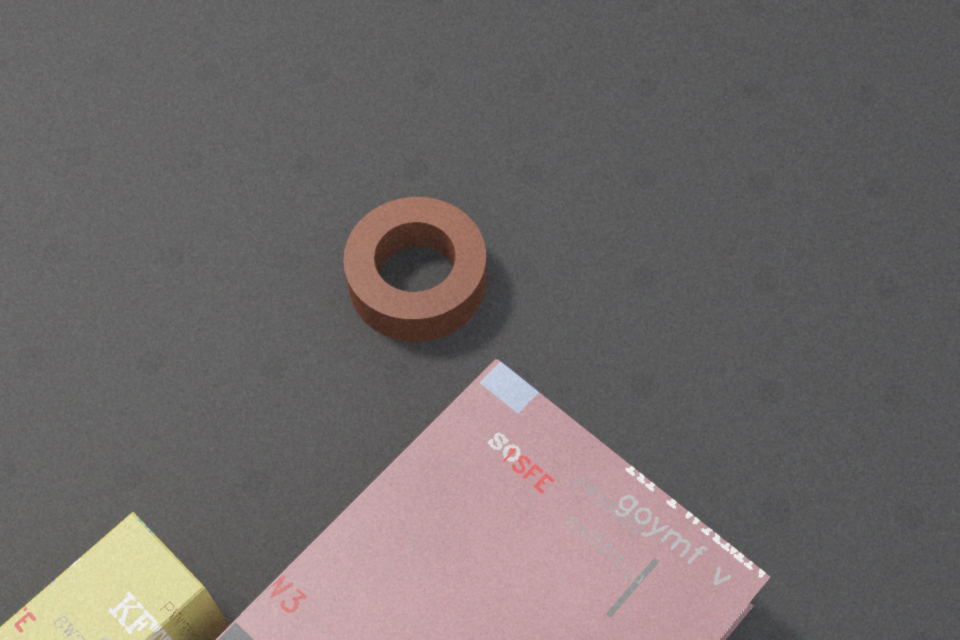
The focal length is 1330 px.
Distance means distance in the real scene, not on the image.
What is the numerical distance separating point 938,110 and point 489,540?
284 mm

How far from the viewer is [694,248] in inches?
21.37

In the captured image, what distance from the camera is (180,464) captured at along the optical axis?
19.72 inches

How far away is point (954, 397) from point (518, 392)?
172mm

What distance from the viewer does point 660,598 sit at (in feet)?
1.439

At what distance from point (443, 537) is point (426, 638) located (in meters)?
0.035

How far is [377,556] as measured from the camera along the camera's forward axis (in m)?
0.447

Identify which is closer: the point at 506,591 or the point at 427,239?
the point at 506,591

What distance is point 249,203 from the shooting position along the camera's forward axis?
1.825ft

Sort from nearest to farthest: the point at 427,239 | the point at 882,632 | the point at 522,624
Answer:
the point at 522,624 < the point at 882,632 < the point at 427,239

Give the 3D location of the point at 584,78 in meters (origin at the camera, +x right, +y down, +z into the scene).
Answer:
(0.046, -0.106, 0.585)

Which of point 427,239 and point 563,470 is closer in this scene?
point 563,470

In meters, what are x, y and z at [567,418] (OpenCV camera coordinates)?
(0.031, 0.035, 0.470)

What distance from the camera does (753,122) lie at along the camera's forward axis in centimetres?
57.2

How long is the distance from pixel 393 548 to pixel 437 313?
0.101 meters

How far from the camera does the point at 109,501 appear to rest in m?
0.494

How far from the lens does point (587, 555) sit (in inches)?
17.56

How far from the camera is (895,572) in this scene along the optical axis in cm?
47.7

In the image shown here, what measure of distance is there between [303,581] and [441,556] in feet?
0.153

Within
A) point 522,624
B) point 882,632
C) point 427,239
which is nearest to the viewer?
point 522,624

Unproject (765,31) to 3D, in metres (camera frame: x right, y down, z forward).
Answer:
(0.128, -0.129, 0.596)

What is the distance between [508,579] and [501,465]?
0.041 m

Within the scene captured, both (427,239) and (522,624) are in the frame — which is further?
(427,239)
